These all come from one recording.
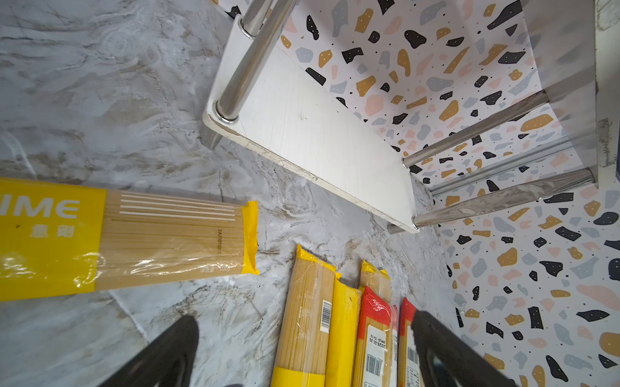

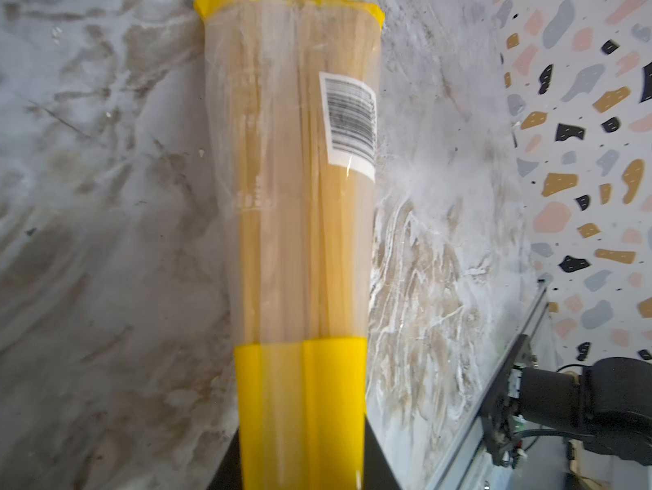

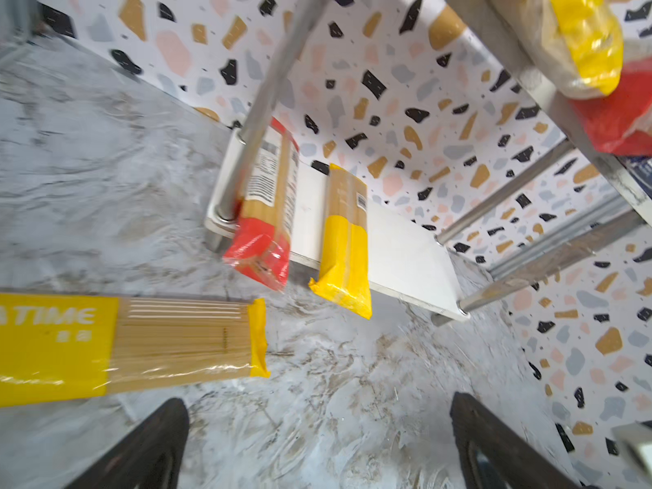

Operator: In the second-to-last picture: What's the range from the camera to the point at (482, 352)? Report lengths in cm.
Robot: 33.6
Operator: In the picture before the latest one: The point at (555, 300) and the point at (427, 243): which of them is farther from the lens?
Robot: point at (555, 300)
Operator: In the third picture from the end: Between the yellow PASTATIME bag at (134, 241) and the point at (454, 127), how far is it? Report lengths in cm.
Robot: 77.7
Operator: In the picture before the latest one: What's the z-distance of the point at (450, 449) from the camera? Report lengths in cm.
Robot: 26.5
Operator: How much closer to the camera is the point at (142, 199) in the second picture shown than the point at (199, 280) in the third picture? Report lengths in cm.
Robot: 23.3
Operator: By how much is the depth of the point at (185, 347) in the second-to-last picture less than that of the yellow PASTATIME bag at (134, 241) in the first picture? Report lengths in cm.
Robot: 8.4
